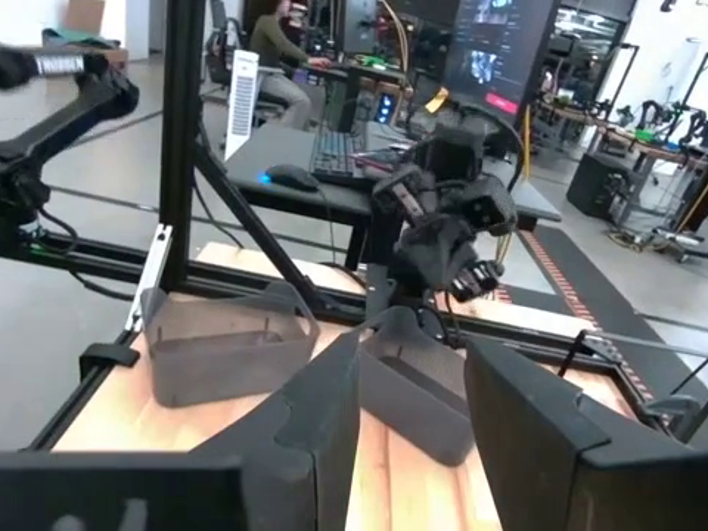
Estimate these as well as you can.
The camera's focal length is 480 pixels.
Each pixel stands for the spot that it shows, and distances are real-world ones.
How long would a straight line from the point at (456, 341) to the point at (152, 134) be? Reply in plain English.
~3.91 m

How long would a straight line from the point at (558, 129) to the point at (691, 53) be? Reply in plain English.
~1.32 m

How long would a straight line from the point at (614, 44) to the point at (698, 118) be? Reply in plain English.
~1.42 m

